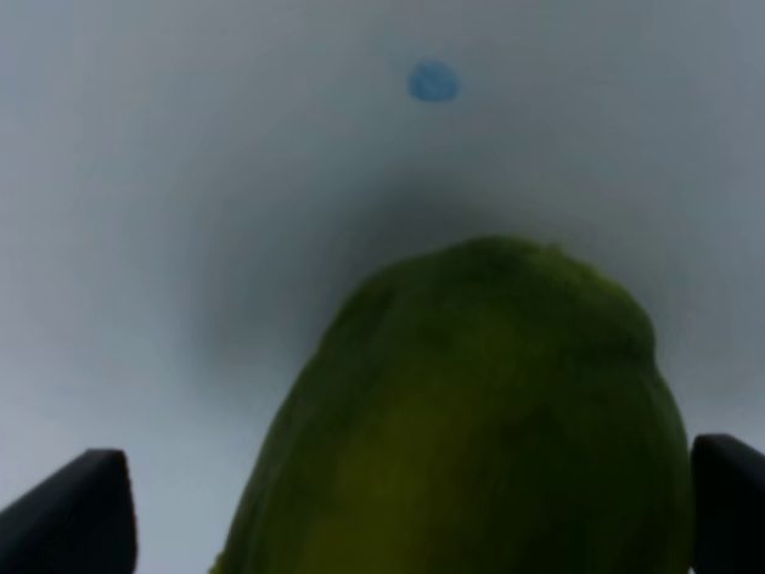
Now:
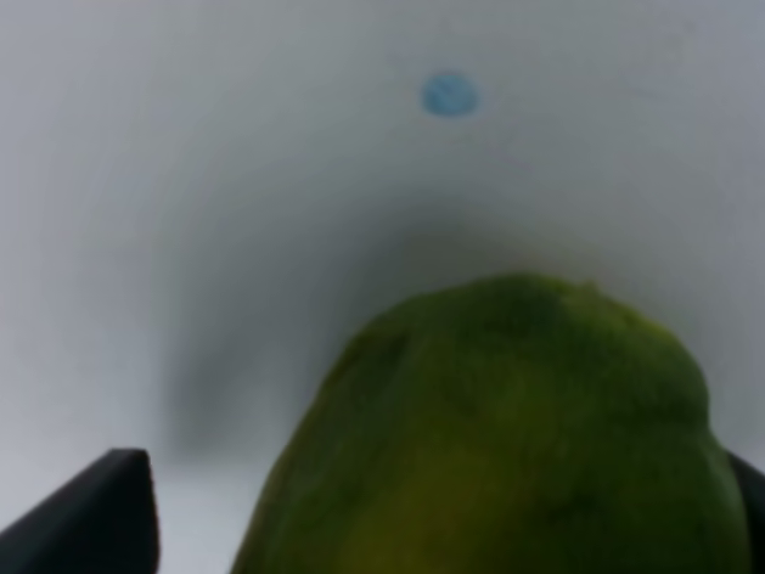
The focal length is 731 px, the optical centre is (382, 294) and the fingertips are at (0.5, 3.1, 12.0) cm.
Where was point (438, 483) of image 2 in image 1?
[416, 414]
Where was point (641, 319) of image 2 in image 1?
[596, 275]
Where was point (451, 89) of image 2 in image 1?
[435, 78]
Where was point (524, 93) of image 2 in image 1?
[500, 81]
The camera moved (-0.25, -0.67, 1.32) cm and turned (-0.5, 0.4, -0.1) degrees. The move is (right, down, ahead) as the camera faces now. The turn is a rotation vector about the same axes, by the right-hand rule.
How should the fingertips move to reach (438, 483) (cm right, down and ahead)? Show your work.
Same point in image 1: (416, 414)
Lens distortion: small
With the camera's turn undone = (416, 414) rotated by (0.5, -0.4, 0.1) degrees = (411, 407)
Disparity in y = 407 − 483 = -76 px
Pixels from centre = 407 − 294 = 113 px
Depth = (focal length × move down − pixels from centre × move ahead) / disparity = (731 × (-0.67) − 113 × 1.32) / (-76) = (-489.77 − 149.16) / (-76) = -638.93 / (-76) = 8.4 cm
Right of the camera = (x − centre x) × depth / focal length = (438 − 382) × 8.4 / 731 = 0.6 cm
Down from the camera = (y − centre y) × depth / focal length = (483 − 294) × 8.4 / 731 = 2.2 cm
Offset = (right, down, depth) − fingertips = (0.6, 2.2, 8.4) − (0.5, 3.1, 12.0) = (0.1, -0.9, -3.6) cm
Would the fingertips close on that exact spot? no
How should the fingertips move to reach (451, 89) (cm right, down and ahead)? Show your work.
Same point in image 1: (435, 78)
Lens distortion: small
With the camera's turn undone = (435, 78) rotated by (0.5, -0.4, 0.1) degrees = (430, 71)
Disparity in x = 430 − 451 = -21 px
Pixels from centre = 430 − 382 = 48 px
Depth = (focal length × move right − pixels from centre × move ahead) / disparity = (731 × (-0.25) − 48 × 1.32) / (-21) = (-182.75 − 63.36) / (-21) = -246.11 / (-21) = 11.7 cm
Right of the camera = (x − centre x) × depth / focal length = (451 − 382) × 11.7 / 731 = 1.1 cm
Down from the camera = (y − centre y) × depth / focal length = (89 − 294) × 11.7 / 731 = -3.3 cm
Offset = (right, down, depth) − fingertips = (1.1, -3.3, 11.7) − (0.5, 3.1, 12.0) = (0.6, -6.4, -0.3) cm
Would the fingertips close on that exact spot? no
